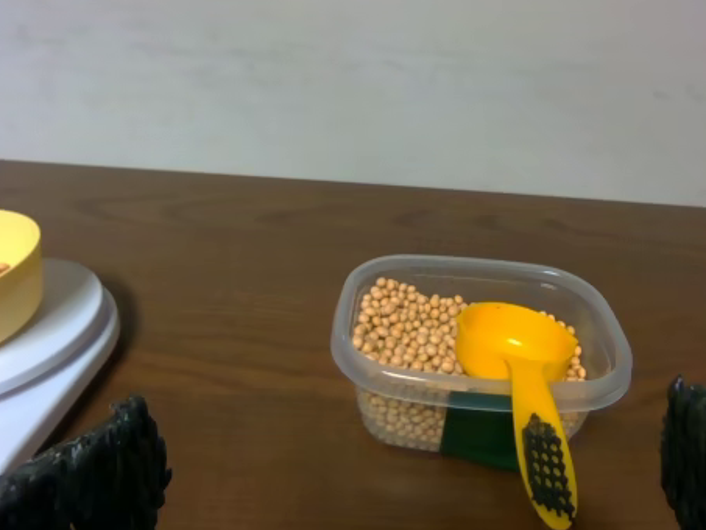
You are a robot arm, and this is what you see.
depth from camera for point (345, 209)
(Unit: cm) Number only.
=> 56.1
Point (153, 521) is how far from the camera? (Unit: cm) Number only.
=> 9.5
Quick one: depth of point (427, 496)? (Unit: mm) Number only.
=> 267
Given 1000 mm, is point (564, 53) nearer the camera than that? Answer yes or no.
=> yes
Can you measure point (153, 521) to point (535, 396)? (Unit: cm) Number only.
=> 17.3
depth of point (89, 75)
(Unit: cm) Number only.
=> 58.5
